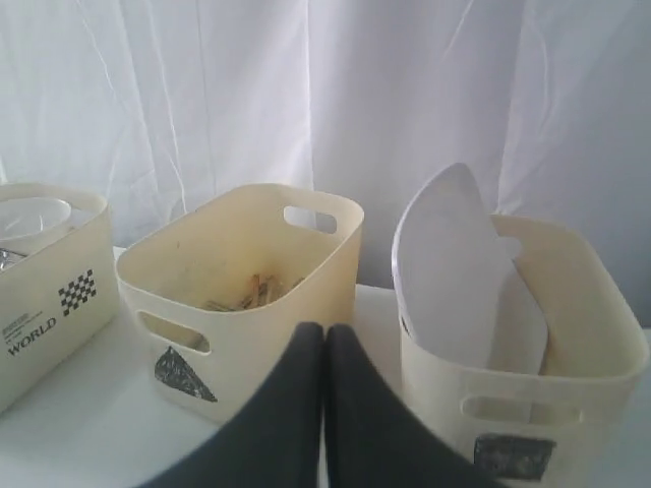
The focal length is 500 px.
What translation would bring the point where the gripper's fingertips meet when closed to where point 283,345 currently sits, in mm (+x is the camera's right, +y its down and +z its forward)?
(-34, 70, 300)

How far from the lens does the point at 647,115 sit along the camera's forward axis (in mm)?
533

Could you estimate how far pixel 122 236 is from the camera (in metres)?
0.824

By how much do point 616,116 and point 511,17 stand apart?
156 mm

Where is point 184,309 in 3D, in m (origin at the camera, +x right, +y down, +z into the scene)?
(-0.110, 0.068, 0.396)

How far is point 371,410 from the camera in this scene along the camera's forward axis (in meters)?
0.079

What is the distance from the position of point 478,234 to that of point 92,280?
41.0 cm

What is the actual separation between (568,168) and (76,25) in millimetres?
644

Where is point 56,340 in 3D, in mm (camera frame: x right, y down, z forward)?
(-269, 118, 510)

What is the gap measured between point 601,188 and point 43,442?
25.22 inches

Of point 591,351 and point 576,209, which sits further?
point 576,209

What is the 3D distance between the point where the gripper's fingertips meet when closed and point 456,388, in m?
0.246

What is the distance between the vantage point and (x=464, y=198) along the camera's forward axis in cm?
50.3

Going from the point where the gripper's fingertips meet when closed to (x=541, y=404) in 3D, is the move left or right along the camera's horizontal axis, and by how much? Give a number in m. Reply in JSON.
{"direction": "right", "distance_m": 0.143}

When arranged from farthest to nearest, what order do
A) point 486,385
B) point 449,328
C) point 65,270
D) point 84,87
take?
point 84,87 → point 65,270 → point 449,328 → point 486,385

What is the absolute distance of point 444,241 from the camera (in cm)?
45.6

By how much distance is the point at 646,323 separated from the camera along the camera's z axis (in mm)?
647

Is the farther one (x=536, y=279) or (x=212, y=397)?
(x=536, y=279)

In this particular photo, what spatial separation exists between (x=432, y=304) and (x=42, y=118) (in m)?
0.653

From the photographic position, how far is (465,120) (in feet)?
1.924

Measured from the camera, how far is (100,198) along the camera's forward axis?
58.2 centimetres

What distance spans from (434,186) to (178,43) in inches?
15.37

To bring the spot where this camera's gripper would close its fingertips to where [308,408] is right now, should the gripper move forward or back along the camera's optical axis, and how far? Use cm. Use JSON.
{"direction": "back", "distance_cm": 3.8}

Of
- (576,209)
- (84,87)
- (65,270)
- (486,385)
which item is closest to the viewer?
(486,385)

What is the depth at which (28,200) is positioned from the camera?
600 mm

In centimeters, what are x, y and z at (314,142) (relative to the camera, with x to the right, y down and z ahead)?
(-1.2, -10.5, 65.3)

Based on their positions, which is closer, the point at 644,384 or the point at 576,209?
the point at 644,384
